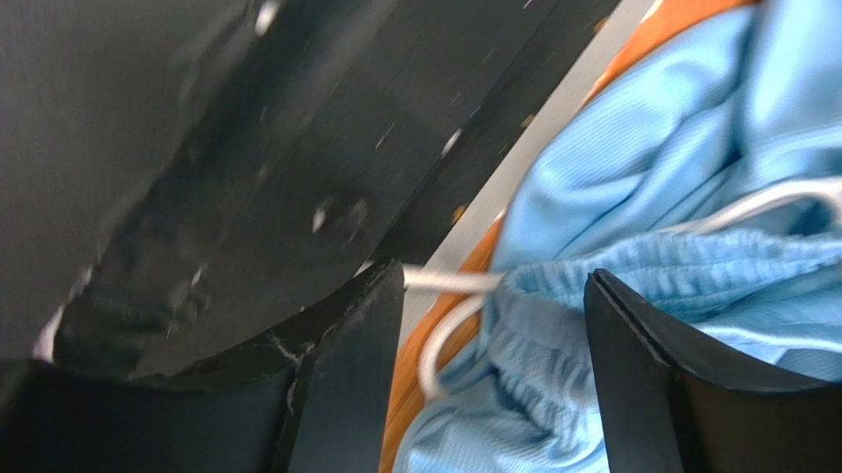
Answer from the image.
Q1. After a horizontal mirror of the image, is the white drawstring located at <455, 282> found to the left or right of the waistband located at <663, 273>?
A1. Right.

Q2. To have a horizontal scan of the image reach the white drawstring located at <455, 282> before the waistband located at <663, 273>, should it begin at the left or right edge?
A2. Left.

